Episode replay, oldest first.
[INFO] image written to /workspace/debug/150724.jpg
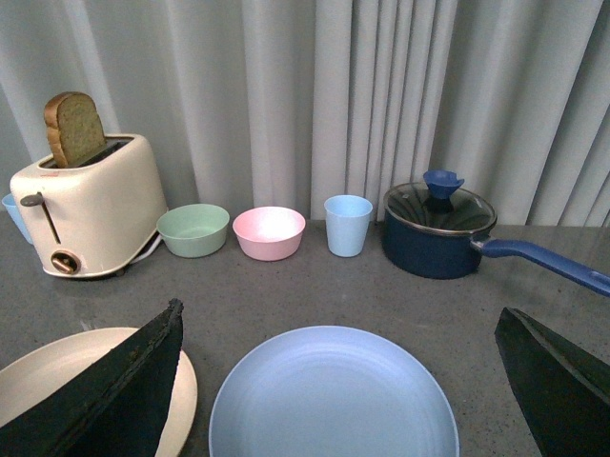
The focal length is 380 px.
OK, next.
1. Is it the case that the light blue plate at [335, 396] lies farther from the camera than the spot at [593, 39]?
no
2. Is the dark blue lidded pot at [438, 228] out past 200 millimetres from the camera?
yes
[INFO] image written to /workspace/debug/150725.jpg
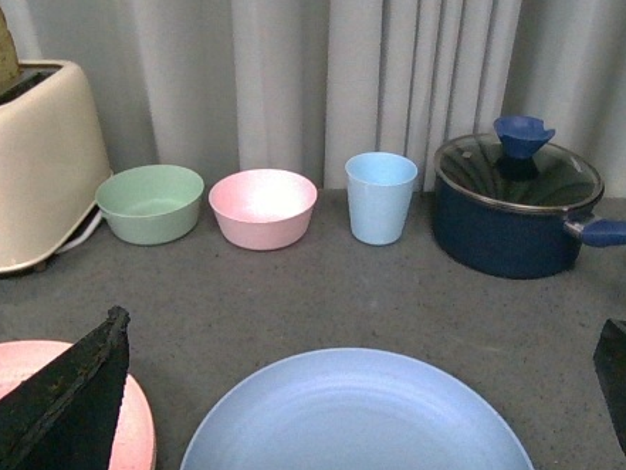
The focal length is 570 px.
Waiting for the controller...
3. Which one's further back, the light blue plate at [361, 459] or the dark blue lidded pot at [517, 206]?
the dark blue lidded pot
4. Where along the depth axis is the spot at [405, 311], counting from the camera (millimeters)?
about 526 millimetres
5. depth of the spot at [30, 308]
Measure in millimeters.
about 522 millimetres
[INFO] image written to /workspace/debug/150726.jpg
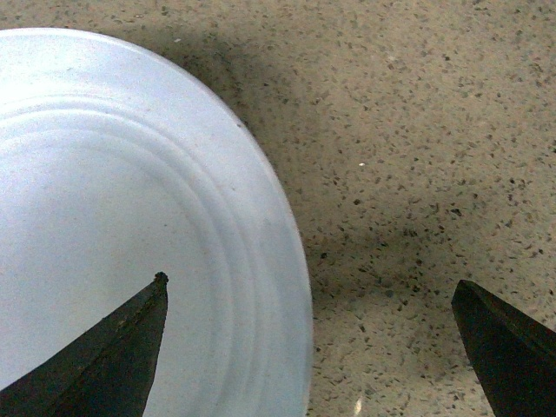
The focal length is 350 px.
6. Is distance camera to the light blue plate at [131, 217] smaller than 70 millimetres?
no
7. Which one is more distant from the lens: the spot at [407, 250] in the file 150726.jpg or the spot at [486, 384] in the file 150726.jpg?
the spot at [407, 250] in the file 150726.jpg
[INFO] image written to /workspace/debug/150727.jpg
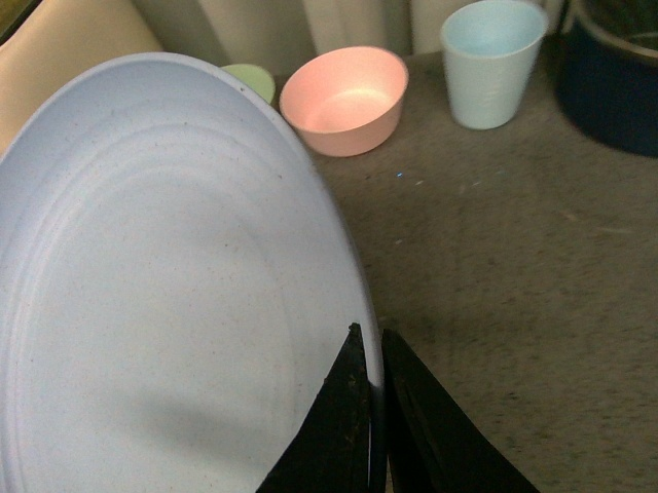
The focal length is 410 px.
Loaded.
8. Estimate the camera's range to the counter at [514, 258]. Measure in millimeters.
about 293 millimetres
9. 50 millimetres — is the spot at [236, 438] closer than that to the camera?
no
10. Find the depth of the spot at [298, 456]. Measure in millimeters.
about 62 millimetres
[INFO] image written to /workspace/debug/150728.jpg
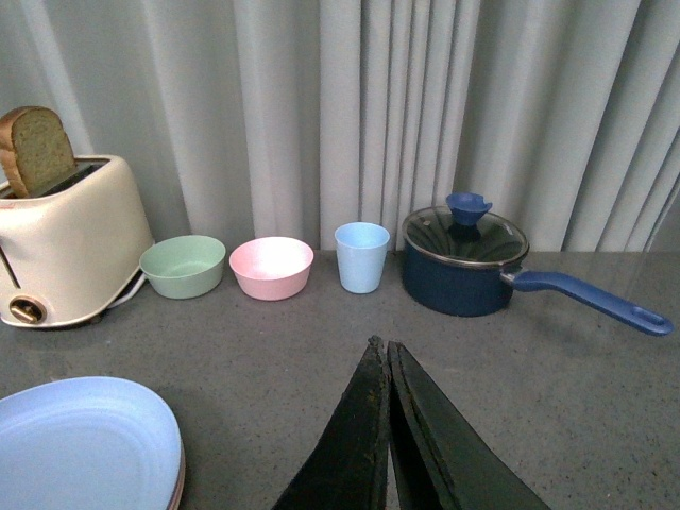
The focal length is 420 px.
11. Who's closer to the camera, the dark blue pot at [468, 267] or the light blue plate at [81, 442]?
the light blue plate
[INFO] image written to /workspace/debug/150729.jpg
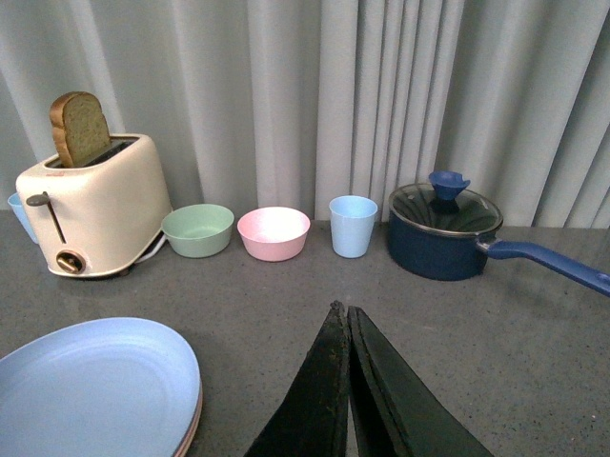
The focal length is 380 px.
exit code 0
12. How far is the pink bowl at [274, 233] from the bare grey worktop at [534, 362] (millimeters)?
about 419 millimetres
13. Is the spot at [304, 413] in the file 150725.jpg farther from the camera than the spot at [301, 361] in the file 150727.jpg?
yes
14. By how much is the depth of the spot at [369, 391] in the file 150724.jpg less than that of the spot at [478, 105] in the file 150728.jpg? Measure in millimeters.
227 millimetres
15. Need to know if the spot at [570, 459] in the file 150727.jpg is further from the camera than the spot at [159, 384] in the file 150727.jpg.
yes
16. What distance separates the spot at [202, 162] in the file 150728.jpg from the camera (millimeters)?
about 628 millimetres
